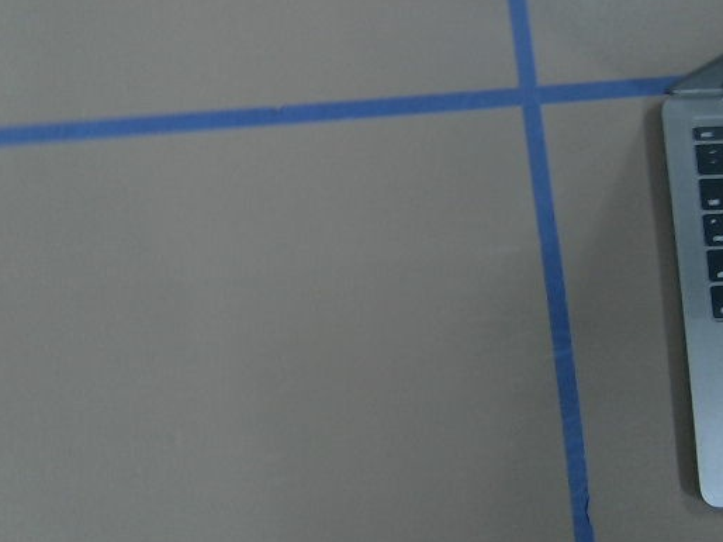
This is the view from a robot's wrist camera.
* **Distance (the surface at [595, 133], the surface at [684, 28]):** 7.7 cm
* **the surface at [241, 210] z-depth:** 33.9 cm
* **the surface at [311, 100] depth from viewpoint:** 34.5 cm
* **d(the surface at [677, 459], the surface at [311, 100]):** 26.3 cm
